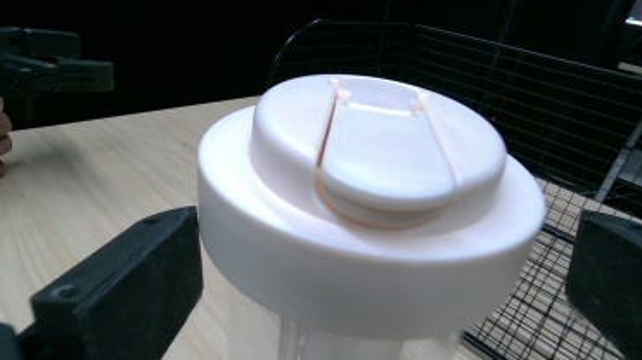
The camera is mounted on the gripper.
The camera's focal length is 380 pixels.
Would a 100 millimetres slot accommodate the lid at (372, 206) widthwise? yes
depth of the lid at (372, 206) I'd estimate 66 millimetres.
